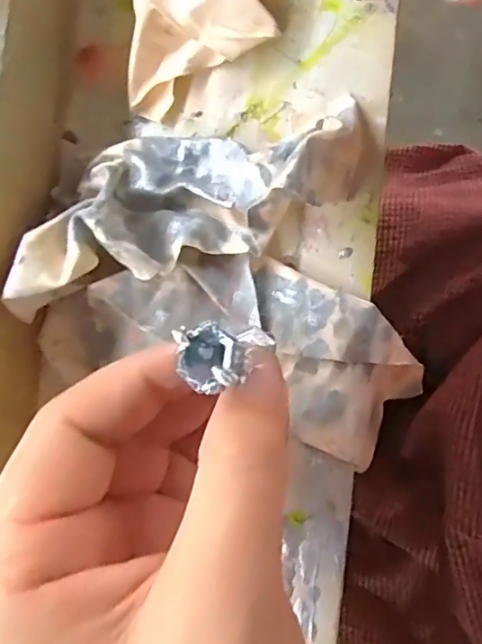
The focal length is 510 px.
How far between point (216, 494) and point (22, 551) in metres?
0.04

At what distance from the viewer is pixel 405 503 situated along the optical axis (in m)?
0.37

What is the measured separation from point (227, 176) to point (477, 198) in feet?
0.80

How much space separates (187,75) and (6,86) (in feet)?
0.23

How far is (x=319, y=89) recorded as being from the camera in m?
0.21

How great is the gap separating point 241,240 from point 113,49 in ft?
0.41

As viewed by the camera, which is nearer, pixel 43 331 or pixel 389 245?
pixel 43 331

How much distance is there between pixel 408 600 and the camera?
0.38 metres

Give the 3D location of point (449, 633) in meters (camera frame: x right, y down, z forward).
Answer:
(0.136, 0.189, 0.360)

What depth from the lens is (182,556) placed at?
0.12 metres

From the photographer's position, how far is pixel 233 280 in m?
0.20

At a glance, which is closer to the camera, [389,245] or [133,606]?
[133,606]

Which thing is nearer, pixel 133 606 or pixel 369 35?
pixel 133 606

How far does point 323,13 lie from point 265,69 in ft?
0.13

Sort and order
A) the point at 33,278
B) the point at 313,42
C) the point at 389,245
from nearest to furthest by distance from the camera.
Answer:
the point at 33,278 → the point at 313,42 → the point at 389,245

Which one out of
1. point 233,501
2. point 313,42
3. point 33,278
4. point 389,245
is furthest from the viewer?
point 389,245

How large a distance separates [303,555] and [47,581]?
0.11 m

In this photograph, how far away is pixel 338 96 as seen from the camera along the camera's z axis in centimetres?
20.9

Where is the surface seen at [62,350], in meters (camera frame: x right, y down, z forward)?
(-0.067, 0.007, 0.225)

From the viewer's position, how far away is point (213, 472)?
4.87 inches

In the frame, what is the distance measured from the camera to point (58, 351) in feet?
0.74

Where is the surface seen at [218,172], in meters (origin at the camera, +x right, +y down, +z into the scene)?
(-0.009, -0.063, 0.209)

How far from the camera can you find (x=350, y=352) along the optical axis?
0.20 metres
